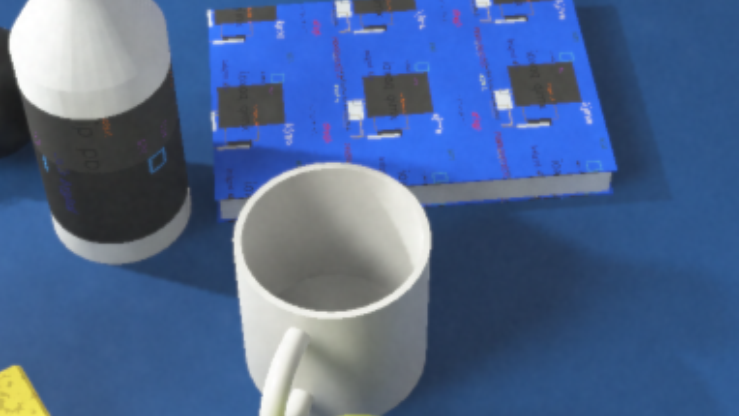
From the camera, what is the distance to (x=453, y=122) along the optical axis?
2.464 feet

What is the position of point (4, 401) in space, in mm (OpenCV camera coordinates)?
(-149, 79, 633)

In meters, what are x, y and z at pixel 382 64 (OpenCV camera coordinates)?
(0.006, -0.072, 0.776)

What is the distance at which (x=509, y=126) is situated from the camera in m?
0.75

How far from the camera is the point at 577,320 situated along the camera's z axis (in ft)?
2.30

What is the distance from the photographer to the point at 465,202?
2.433 ft

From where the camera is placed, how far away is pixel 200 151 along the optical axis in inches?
30.06

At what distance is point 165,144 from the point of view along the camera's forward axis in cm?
68.0

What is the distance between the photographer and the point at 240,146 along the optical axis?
74.2 cm

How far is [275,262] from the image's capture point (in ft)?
2.25
